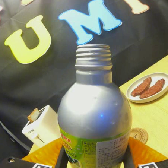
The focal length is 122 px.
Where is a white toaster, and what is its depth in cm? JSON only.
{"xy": [41, 126], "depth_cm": 38.8}
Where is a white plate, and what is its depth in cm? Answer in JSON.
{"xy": [148, 88], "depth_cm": 52.0}
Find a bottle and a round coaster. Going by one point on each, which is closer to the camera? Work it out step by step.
Bottle: at (94, 117), depth ≈ 7.7 cm
Round coaster: at (139, 134), depth ≈ 32.4 cm
Compare the depths: 7.7 < 32.4
Closer to the camera: bottle
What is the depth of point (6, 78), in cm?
64.9
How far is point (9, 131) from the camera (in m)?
0.719
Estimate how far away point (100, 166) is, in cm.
9.1
